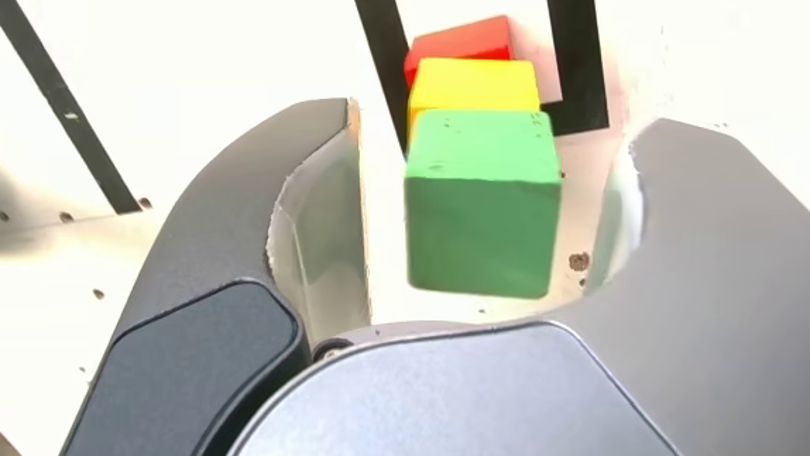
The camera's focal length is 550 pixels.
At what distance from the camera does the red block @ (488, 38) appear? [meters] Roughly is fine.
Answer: 0.22 metres
